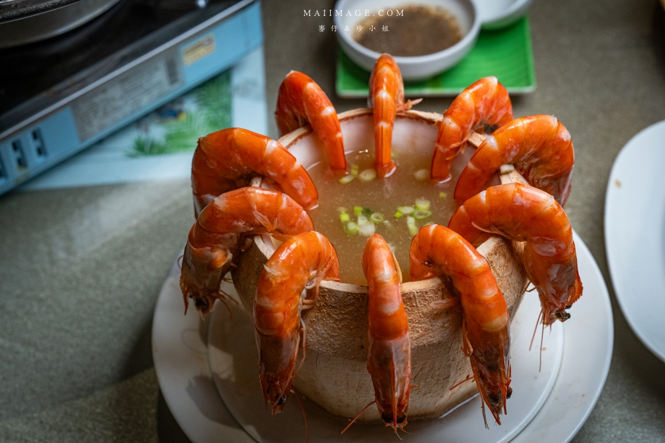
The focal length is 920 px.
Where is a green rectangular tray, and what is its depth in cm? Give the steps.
Pixel: (472, 67)
Opposite edges: (337, 85), (532, 56)
Size in the image = sqrt((532 - 337)^2 + (85 - 56)^2) = 197 px
Actual size: about 14.8 cm
Depth = focal length * actual size / size in the image = 920 * 14.8 / 197 = 69.1 cm
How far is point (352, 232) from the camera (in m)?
0.483
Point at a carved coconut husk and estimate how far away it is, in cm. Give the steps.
Pixel: (349, 303)
Opposite edges: (354, 111), (410, 419)
Size in the image = sqrt((410 - 354)^2 + (419 - 111)^2) = 313 px
Actual size: about 14.7 cm
Depth = focal length * actual size / size in the image = 920 * 14.7 / 313 = 43.2 cm
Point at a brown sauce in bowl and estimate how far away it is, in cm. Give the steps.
Pixel: (411, 32)
Opposite edges: (354, 35), (460, 27)
Size in the image = sqrt((460 - 354)^2 + (35 - 27)^2) = 106 px
Actual size: about 7.9 cm
Depth = focal length * actual size / size in the image = 920 * 7.9 / 106 = 68.6 cm
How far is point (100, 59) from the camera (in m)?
0.617
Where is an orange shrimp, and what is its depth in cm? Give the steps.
Pixel: (475, 308)
Opposite edges: (435, 224), (505, 410)
Size in the image = sqrt((505 - 435)^2 + (410 - 224)^2) = 199 px
Actual size: about 8.7 cm
Depth = focal length * actual size / size in the image = 920 * 8.7 / 199 = 40.2 cm
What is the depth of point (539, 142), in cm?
45.0
